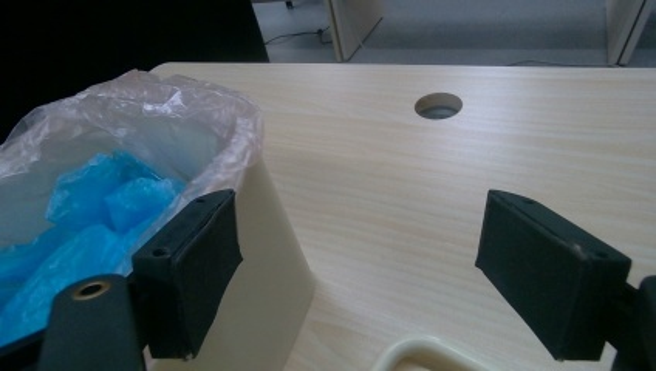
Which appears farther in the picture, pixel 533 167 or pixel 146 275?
pixel 533 167

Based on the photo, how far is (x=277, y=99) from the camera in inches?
17.76

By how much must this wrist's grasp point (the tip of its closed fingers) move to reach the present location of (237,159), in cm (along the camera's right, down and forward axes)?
(-4.5, -1.7, 2.4)

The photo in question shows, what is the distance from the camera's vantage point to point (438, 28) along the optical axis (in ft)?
6.136

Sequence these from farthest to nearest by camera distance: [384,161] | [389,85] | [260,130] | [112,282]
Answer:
[389,85]
[384,161]
[260,130]
[112,282]

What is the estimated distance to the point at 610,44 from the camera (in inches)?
55.27

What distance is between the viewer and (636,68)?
0.333 meters

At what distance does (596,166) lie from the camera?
0.267m

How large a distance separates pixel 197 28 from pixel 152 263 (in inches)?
61.35

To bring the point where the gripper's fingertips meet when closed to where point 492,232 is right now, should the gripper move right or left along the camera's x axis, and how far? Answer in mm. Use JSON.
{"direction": "right", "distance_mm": 37}

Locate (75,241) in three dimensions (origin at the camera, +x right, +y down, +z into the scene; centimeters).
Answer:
(-13.0, 2.9, 17.2)

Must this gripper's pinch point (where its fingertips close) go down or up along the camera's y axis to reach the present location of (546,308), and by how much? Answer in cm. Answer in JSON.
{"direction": "down", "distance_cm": 2.1}

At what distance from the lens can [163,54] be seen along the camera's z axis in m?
1.277

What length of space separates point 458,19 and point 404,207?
1.997 metres

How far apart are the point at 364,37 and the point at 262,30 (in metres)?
0.870

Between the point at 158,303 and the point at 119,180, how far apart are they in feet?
0.506

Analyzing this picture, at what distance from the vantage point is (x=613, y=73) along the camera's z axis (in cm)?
33.6

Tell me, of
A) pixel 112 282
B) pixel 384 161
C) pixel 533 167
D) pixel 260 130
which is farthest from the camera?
pixel 384 161

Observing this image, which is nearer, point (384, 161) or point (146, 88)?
point (146, 88)

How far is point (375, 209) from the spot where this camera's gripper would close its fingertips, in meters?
0.179

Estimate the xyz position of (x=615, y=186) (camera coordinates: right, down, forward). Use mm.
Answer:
(216, 1, 251)

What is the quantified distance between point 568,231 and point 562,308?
0.016 metres

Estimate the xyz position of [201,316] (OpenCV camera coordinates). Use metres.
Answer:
(-0.028, 0.029, 0.073)

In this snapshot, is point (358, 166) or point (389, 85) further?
point (389, 85)

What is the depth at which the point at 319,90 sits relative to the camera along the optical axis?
443 millimetres

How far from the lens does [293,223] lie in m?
0.299

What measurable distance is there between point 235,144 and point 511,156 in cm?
25.1
